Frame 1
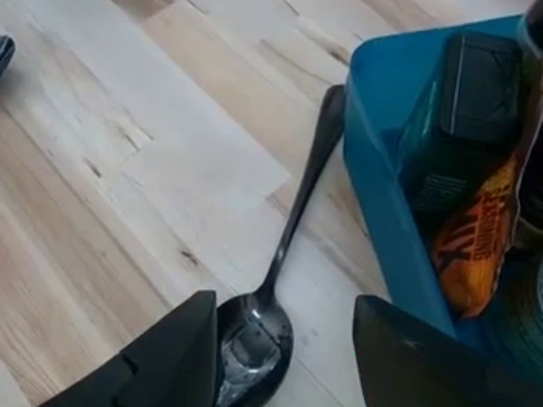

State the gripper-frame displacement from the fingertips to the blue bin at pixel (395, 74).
Right: 6.6 cm, then up: 4.0 cm, then forward: 16.5 cm.
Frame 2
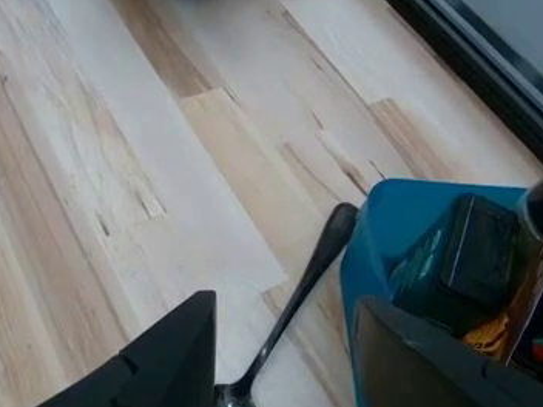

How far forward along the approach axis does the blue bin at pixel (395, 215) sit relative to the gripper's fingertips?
~16.1 cm.
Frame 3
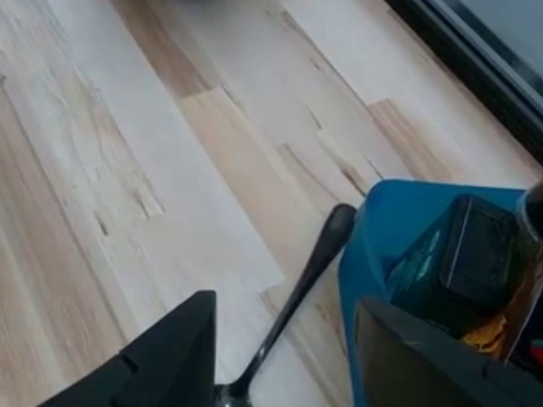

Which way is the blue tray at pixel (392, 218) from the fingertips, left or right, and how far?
Right: 7.1 cm.
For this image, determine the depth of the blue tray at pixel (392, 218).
~27.3 cm.
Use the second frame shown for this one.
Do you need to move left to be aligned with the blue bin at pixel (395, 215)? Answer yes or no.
No.
